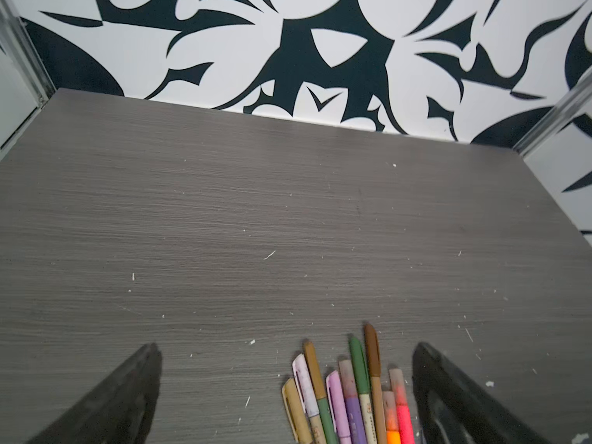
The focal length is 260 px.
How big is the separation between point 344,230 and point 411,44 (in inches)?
15.81

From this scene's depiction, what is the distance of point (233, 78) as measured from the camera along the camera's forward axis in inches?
22.07

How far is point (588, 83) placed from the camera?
2.064 feet

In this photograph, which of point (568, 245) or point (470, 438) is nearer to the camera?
point (470, 438)

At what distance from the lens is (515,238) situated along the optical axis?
0.551m

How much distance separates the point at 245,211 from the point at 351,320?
0.746 feet

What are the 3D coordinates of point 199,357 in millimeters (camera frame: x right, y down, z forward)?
(-114, 149, 306)

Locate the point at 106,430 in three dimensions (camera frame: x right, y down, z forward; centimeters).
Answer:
(-5.1, 5.2, 6.9)

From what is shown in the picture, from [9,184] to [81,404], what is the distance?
0.494 m

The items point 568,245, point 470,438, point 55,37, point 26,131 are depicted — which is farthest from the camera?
point 568,245

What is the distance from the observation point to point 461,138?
2.452 ft

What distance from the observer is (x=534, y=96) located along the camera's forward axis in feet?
2.189

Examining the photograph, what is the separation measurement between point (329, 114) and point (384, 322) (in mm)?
467

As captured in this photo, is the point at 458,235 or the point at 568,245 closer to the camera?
the point at 458,235

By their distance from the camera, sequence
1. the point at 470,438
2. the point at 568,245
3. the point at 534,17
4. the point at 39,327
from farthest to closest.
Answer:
the point at 568,245 > the point at 534,17 > the point at 39,327 > the point at 470,438

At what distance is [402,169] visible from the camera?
0.600m

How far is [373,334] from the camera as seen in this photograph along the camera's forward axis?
0.361 metres

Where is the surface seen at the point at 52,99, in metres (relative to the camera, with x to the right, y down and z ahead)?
(-0.487, -0.229, 0.483)

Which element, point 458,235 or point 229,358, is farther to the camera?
point 458,235

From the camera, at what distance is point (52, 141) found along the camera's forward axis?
0.427 m

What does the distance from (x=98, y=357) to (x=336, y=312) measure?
0.292 metres

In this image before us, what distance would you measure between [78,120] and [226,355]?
19.47 inches

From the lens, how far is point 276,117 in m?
0.638
